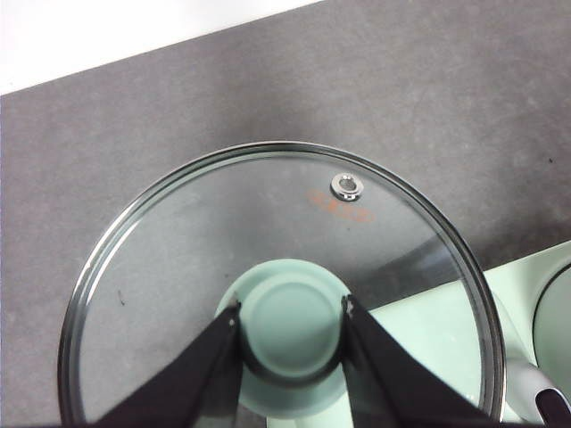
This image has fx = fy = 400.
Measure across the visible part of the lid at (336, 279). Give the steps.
Actual size ≈ 15.1 cm
Opposite edges: (78, 283), (483, 278)
Apparent size = √((483 - 78)² + (283 - 278)²) = 405 px
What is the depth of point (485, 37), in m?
0.480
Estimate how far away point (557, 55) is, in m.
0.467
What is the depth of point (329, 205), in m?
0.172
